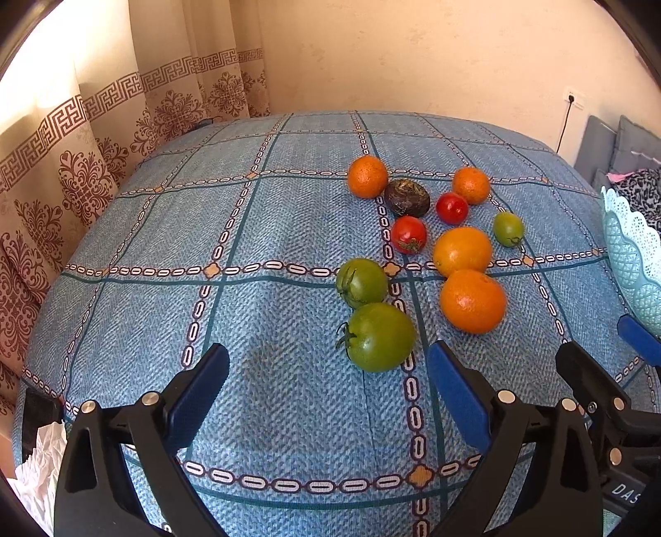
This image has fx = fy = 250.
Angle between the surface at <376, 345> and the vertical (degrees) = 56
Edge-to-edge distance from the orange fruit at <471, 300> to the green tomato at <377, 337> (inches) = 1.0
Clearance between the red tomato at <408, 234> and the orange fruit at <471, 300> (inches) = 1.5
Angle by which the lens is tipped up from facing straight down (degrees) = 39
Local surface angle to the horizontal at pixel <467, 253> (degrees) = 32
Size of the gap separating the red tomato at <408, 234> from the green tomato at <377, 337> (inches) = 2.4
